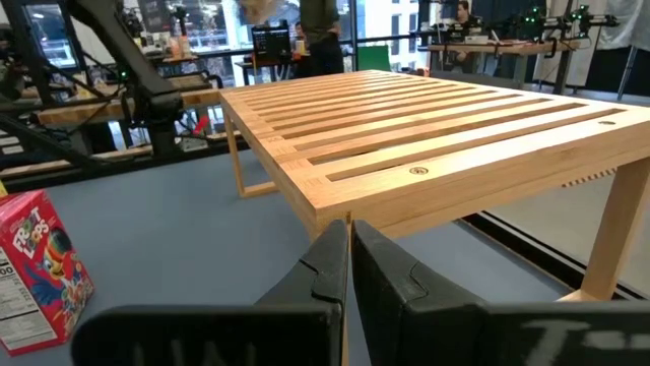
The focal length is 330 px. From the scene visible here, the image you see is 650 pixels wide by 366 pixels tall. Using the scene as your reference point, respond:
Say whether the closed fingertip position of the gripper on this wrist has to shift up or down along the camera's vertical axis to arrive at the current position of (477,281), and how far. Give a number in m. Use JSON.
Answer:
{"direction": "down", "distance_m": 0.088}

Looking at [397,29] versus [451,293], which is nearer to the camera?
[451,293]

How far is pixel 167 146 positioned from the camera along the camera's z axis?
760 millimetres

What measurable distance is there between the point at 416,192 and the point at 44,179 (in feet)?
2.798

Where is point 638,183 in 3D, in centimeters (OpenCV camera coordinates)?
(20.7, 0.1, 21.3)

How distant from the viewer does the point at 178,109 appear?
693mm

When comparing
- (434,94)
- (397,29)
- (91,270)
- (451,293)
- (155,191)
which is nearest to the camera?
(451,293)

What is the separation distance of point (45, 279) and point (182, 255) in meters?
0.146

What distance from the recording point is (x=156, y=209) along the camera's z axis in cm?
54.3

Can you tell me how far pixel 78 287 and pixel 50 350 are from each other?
0.059m

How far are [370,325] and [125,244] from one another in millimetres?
468

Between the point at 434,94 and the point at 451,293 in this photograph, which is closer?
the point at 451,293

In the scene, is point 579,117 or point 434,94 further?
point 434,94

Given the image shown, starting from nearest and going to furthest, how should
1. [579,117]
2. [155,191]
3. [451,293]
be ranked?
[451,293] < [579,117] < [155,191]

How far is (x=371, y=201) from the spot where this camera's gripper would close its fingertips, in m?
0.023

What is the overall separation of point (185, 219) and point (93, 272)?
0.139 metres

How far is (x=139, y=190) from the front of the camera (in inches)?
24.59

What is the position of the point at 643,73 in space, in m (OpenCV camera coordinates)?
(3.067, -1.031, 3.116)

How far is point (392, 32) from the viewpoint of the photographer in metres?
3.971

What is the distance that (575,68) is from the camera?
360.5 cm

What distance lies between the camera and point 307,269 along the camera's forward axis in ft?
0.233

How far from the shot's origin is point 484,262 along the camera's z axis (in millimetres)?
378

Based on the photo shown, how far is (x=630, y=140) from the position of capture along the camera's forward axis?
18.1 cm

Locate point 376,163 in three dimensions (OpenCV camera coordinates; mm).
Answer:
(26, -9, 155)

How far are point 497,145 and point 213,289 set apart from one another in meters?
0.307

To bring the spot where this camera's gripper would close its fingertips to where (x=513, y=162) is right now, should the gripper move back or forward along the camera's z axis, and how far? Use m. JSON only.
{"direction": "forward", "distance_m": 0.040}

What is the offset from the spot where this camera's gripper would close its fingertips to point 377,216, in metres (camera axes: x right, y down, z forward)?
(0.012, -0.005, 0.022)
